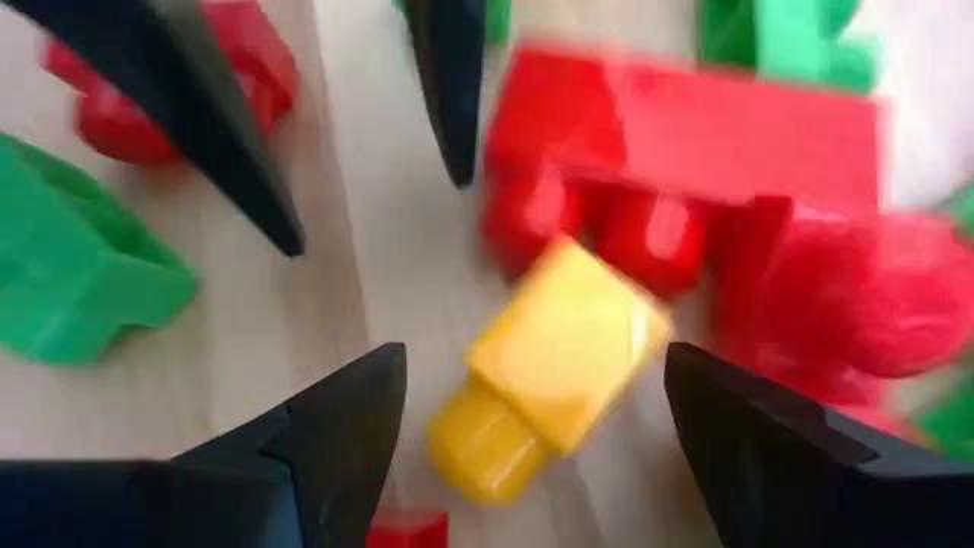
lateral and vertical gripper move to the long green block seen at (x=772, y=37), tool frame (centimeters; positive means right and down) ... 6, -7
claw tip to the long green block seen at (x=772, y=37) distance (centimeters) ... 11
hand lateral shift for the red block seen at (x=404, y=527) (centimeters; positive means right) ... -3
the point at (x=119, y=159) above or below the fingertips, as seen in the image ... above
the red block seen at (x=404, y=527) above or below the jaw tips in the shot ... below
